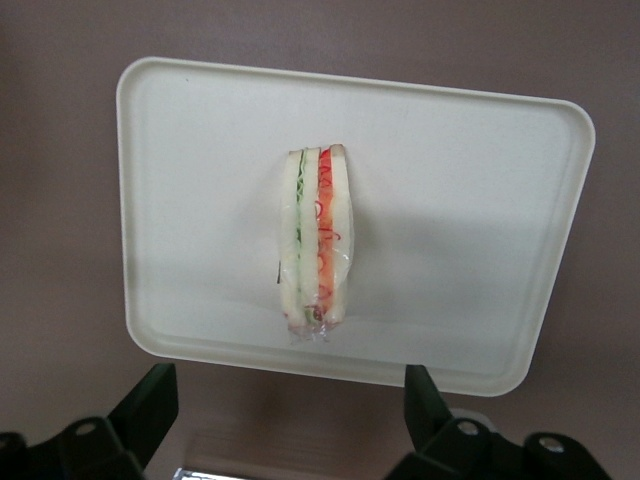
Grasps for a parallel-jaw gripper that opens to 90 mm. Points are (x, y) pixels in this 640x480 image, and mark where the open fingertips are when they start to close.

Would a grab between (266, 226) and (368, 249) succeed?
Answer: Yes

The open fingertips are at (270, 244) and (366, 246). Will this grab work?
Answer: Yes

